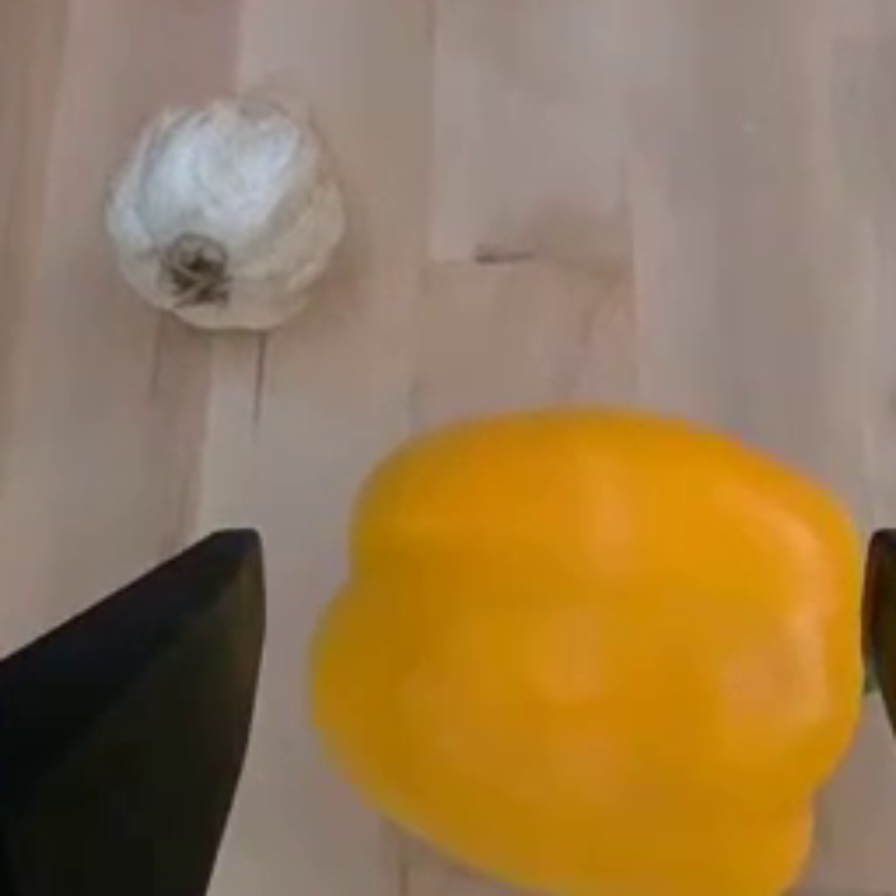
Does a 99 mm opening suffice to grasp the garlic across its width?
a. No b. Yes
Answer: b
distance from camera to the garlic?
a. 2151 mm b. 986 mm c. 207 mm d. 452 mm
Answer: c
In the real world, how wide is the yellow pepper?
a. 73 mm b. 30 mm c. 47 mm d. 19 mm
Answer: a
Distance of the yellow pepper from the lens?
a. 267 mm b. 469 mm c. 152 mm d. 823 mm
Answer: c
